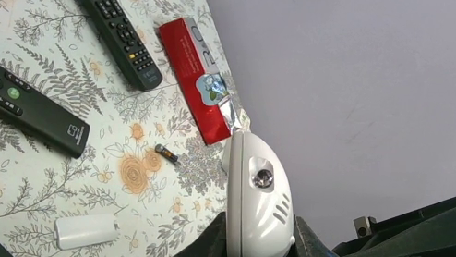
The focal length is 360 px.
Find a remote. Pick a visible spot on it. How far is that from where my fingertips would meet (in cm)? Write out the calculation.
Where the fingertips would meet: at (262, 222), depth ≈ 14.9 cm
Remote: at (3, 92), depth ≈ 27.7 cm
Forward = object depth − fingertip depth = 27.7 − 14.9 = 12.8 cm
Right of the fingertips ≈ -20.2 cm
Down from the fingertips ≈ -8.4 cm
Distance = √(forward² + right² + down²) = √(12.8² + (-20.2)² + (-8.4)²) = 25.3 cm
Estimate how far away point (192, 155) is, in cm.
52.4
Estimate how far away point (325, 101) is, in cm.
73.3
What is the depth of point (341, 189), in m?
0.778
